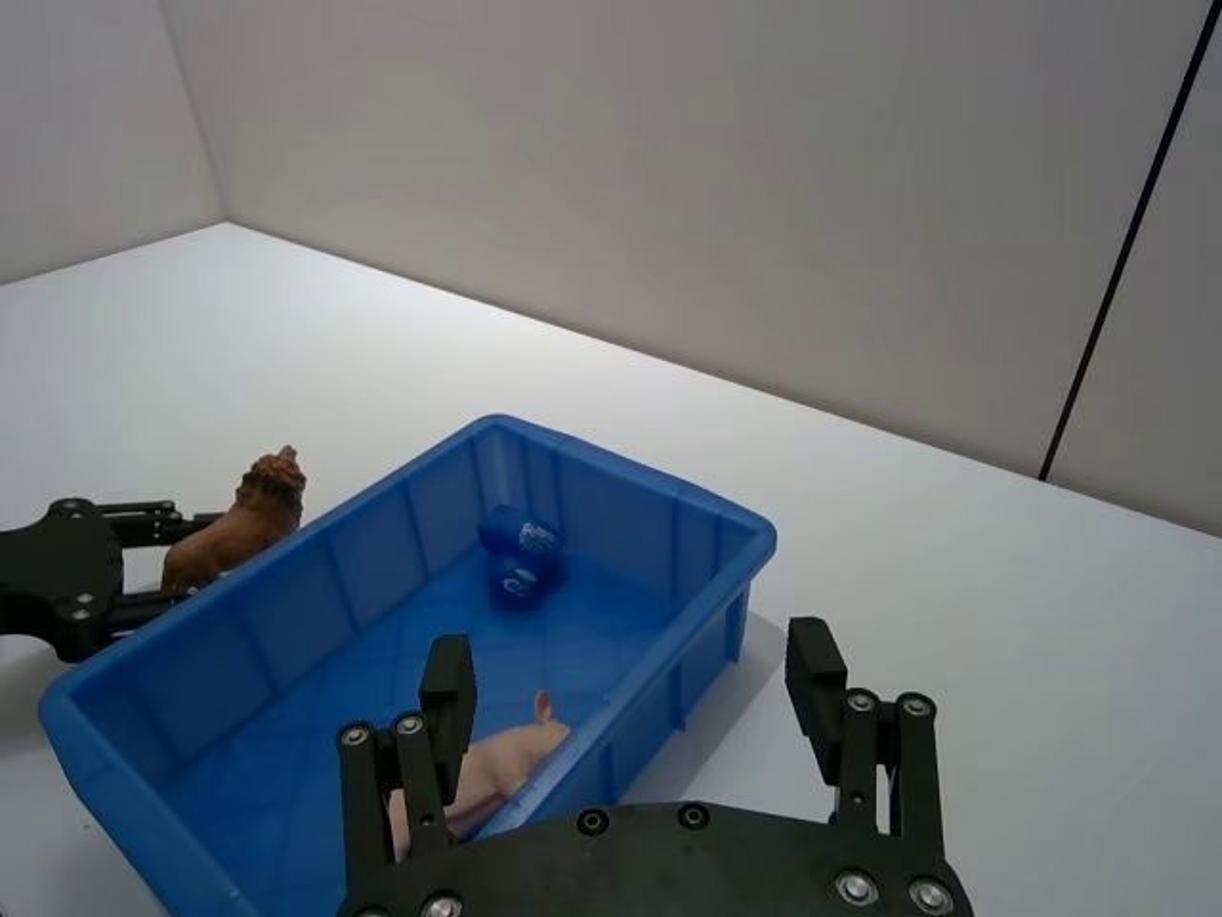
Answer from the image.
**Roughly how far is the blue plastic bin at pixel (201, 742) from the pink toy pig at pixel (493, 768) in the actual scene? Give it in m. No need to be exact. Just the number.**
0.13

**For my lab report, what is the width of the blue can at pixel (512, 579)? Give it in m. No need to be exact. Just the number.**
0.03

